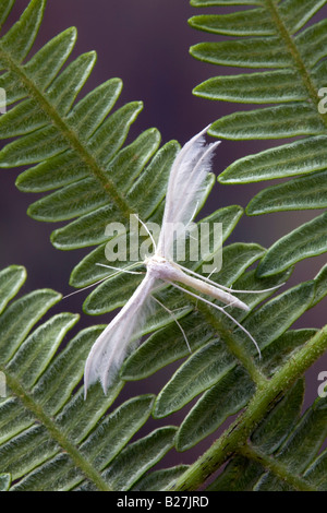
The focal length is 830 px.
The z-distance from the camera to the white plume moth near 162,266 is 3 in.
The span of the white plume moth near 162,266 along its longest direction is 1 in.
